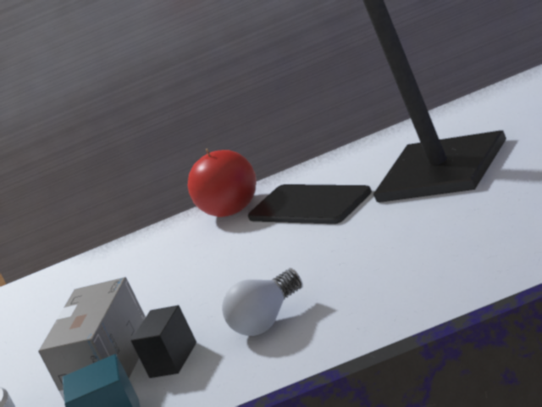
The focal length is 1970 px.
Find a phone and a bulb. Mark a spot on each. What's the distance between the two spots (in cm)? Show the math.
Phone: pixel (310, 203), depth ≈ 225.5 cm
Bulb: pixel (258, 302), depth ≈ 201.2 cm
Offset across the image ≈ 11.6 cm
Depth offset = 225.5 - 201.2 = 24.3 cm
Total distance = √(offset across the image² + depth offset²) = √(11.6² + 24.3²) = 26.9 cm
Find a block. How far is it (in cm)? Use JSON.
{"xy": [163, 342], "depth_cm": 202.2}
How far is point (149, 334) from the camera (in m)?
2.029
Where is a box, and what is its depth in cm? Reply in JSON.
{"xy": [93, 330], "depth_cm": 203.3}
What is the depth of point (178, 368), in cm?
203.9
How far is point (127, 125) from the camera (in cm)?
268.4
